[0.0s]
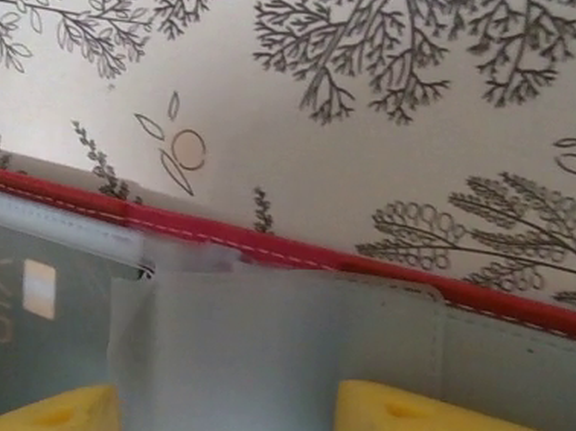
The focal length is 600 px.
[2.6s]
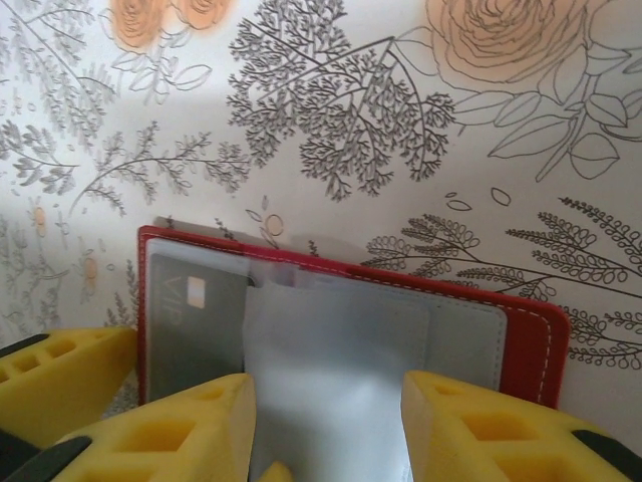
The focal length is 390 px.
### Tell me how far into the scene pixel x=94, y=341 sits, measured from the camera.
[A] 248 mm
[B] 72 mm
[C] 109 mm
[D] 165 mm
[D]

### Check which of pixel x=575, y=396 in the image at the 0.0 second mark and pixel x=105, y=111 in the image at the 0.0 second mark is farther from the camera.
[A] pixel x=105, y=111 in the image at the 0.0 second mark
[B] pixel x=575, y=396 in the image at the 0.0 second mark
[A]

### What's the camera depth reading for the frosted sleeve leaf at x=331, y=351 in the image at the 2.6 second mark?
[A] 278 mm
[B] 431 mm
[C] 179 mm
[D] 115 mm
[D]

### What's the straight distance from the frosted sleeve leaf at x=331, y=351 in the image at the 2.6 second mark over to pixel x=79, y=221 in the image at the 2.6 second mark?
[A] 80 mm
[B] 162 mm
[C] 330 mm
[B]

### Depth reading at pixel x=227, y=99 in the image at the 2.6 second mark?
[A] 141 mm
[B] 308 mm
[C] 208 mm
[A]

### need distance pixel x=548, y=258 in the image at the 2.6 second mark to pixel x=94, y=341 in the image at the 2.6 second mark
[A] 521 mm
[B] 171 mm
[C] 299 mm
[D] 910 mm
[B]

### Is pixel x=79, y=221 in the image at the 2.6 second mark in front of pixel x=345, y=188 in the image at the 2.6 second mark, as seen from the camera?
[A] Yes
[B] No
[B]

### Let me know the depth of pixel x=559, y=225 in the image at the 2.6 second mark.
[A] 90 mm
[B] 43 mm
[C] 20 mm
[A]

